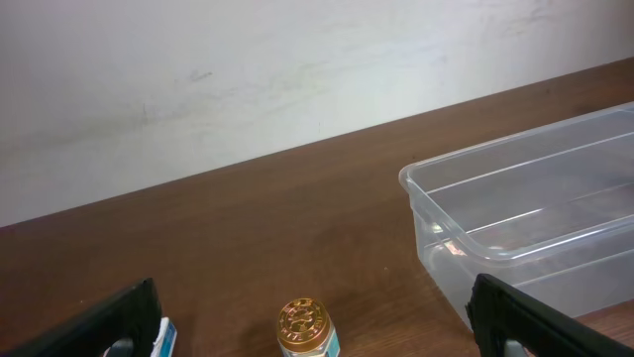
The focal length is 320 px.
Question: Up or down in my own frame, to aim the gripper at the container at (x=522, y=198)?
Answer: down

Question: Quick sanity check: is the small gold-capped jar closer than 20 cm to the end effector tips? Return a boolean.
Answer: true

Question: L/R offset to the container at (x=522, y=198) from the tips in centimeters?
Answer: right: 21.6 cm

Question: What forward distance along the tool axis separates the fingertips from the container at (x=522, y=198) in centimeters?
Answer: approx. 22.5 cm

